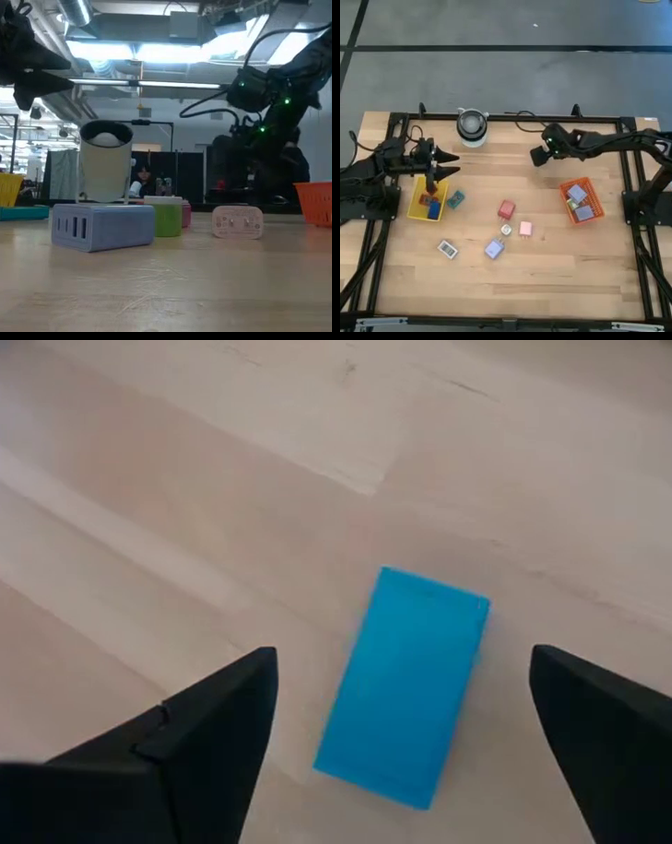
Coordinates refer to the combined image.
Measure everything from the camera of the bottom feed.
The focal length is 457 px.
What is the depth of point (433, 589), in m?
0.134
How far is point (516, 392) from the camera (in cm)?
15.9
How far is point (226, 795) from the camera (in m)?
0.078
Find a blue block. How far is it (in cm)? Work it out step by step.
Location: (405, 686)
Opposite edges: (369, 790), (439, 583)
Size in pixels = √((439 − 369)² + (790 − 583)²) = 219 px
Actual size ≈ 6.1 cm
Distance from the camera = focal length × actual size ÷ size in pixels = 457 × 6.1 ÷ 219 = 12.7 cm
